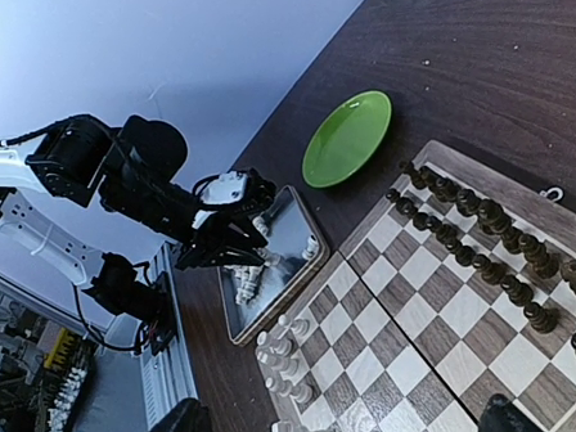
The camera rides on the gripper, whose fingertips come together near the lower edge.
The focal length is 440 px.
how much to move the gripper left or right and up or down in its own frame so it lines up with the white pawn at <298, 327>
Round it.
Left: 0.04 m / down: 0.19 m
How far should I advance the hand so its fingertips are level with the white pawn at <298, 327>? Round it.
0.25 m
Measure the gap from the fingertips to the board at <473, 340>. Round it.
0.20 m
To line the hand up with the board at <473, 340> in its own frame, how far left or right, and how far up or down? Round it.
Right: 0.09 m / down: 0.11 m
